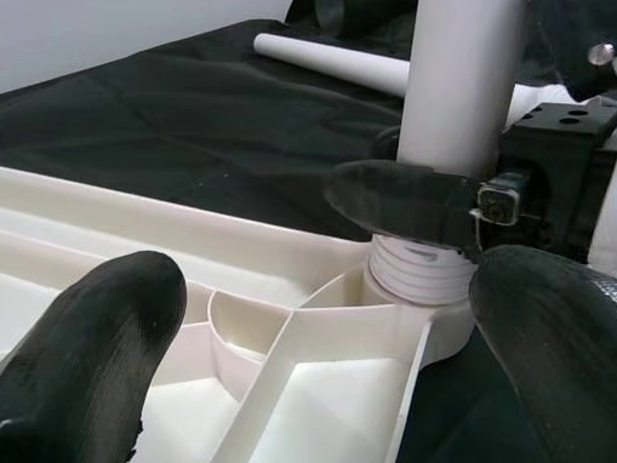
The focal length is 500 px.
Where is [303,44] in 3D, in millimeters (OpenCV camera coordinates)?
(-5, -206, 543)

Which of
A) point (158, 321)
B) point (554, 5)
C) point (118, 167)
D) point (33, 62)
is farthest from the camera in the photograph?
point (33, 62)

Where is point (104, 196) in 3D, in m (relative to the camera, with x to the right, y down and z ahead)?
(-0.103, -0.017, 0.242)

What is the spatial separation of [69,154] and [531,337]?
0.363 metres

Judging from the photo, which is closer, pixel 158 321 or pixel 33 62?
pixel 158 321

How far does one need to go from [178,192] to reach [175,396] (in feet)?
0.562

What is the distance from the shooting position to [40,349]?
2.39 inches

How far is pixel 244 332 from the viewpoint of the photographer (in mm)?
192

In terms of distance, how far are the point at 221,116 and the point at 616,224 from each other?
35.3 cm

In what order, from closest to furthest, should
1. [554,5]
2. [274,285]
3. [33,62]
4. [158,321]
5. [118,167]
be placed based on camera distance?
[158,321] < [554,5] < [274,285] < [118,167] < [33,62]

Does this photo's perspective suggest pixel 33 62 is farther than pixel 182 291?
Yes

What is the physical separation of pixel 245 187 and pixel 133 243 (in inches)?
4.10

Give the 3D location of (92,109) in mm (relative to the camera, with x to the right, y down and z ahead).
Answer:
(-193, -109, 430)

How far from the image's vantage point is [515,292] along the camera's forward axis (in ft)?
0.279

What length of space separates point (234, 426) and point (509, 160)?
4.86 inches

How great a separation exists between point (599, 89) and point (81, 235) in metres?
0.231

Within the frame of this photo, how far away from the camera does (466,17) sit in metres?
0.149

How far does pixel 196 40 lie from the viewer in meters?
0.607

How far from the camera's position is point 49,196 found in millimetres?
254

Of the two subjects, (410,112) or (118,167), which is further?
(118,167)

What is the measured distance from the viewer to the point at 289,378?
0.180 metres

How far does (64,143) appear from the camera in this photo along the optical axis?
1.237 feet

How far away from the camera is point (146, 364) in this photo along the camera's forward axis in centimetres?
8.0
